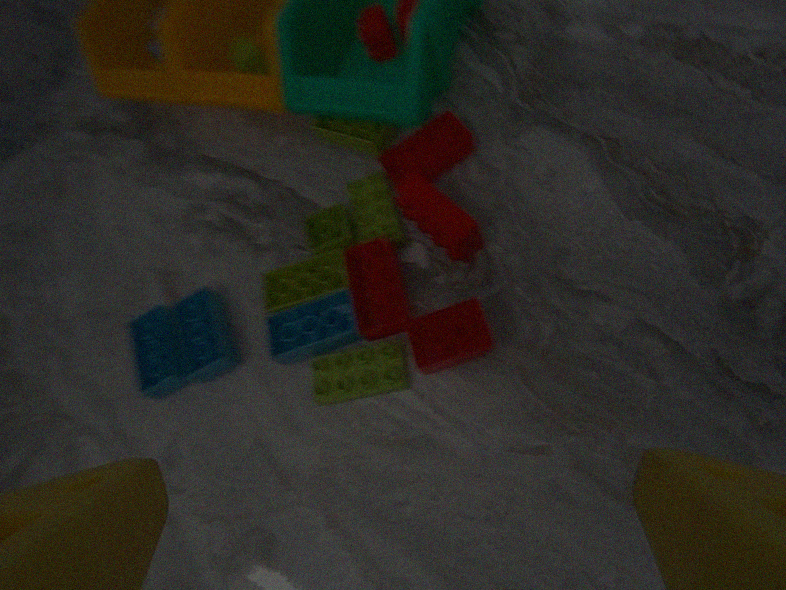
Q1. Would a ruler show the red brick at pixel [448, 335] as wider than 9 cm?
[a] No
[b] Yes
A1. [a]

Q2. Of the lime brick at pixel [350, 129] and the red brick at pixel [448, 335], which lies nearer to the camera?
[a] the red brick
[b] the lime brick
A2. [a]

